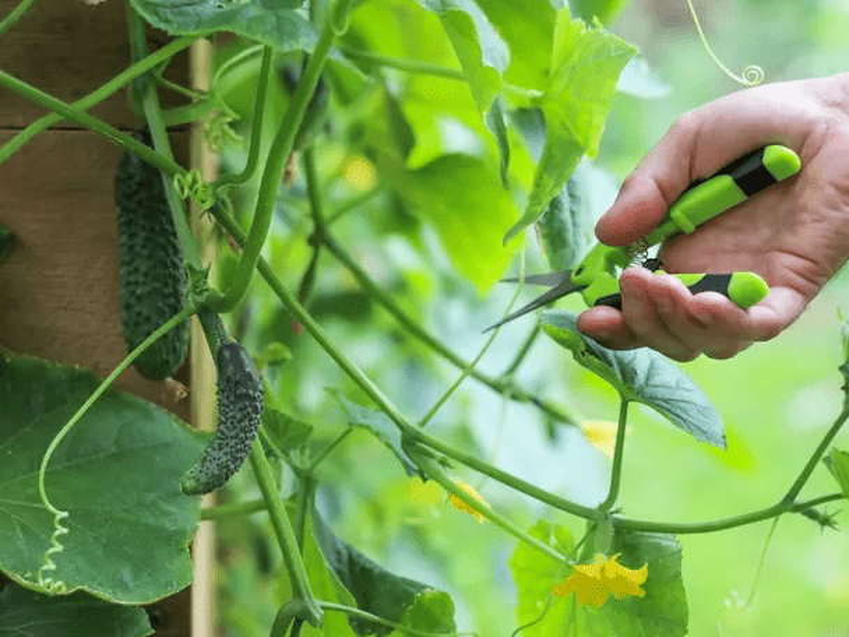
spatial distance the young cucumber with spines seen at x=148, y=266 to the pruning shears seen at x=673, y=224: 247 mm.
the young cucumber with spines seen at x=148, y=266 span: 107 mm.
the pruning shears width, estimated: 57 mm.
